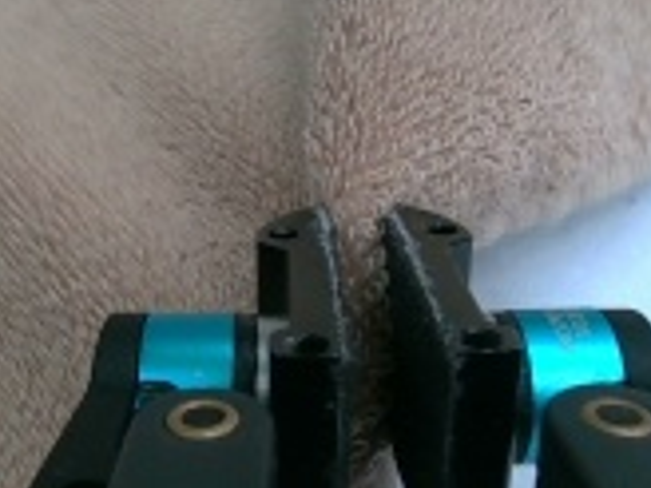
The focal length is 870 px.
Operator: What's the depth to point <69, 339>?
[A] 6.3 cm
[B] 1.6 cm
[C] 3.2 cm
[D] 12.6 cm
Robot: [D]
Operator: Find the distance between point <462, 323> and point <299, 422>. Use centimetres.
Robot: 1.7 cm
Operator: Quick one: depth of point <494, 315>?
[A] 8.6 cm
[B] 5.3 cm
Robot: [A]
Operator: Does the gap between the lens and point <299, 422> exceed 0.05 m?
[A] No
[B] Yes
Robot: [B]
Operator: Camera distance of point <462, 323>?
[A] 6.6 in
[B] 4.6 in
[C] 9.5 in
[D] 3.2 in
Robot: [D]
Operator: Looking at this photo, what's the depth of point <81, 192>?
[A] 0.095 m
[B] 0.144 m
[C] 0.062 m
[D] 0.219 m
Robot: [B]
